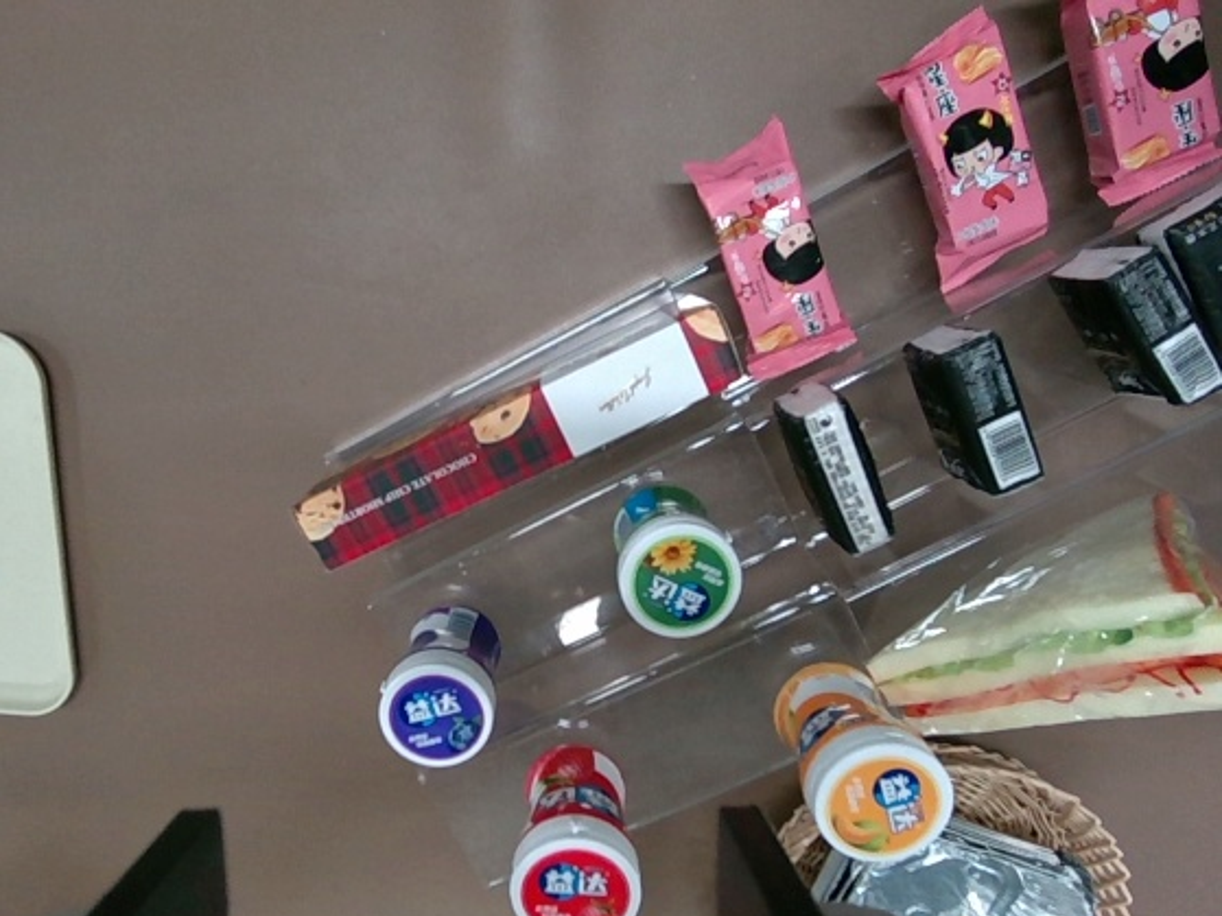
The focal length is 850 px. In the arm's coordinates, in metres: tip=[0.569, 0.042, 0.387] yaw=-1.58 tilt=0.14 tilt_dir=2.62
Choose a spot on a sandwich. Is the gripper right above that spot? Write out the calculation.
Sandwich: at (1098, 624)
Where the gripper would land: (558, 465)
Gap right in the picture ≈ 0.208 m
Gap up in the picture ≈ -0.027 m
Picture right, in the arm's axes = (cos(yaw), sin(yaw)) = (cos(-1.58), sin(-1.58)) = (-0.009, -1.000)
Picture up, in the arm's axes = (-sin(yaw), cos(yaw)) = (1.000, -0.009)
Move = gap right · picture right + gap up · picture up = 0.208 · (-0.009, -1.000) + (-0.027) · (1.000, -0.009) = (-0.029, -0.208) m
Target = tip + move = (0.569, 0.042) + (-0.029, -0.208) = (0.540, -0.166) m
Length of the move = √((-0.029)² + (-0.208)²) = 0.210 m
Lined up (within 0.02 m)? 0.210 ≥ 0.02, so no
